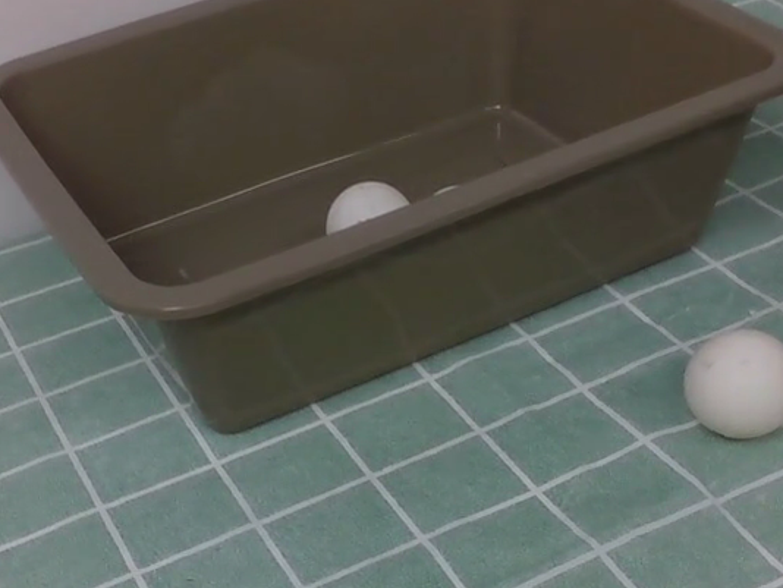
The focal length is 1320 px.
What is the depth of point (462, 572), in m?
0.463
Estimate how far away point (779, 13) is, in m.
0.768
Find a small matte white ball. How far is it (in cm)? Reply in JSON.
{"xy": [742, 368], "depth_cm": 47.8}
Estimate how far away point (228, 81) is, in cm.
64.2
